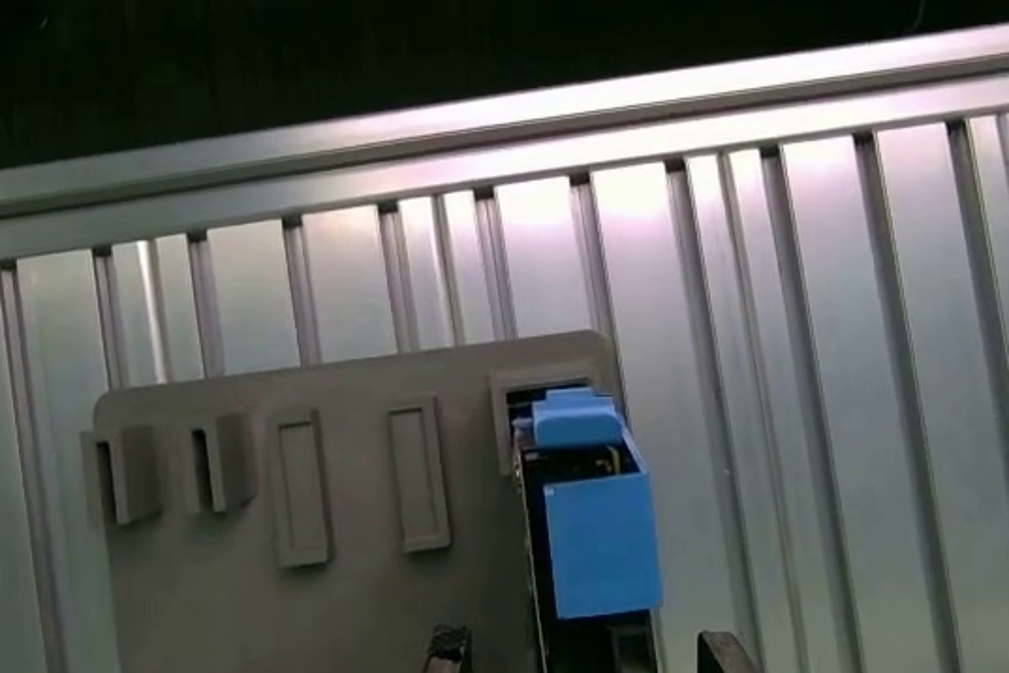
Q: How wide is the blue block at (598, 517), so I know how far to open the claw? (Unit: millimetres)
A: 20
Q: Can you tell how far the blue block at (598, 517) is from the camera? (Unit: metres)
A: 0.143
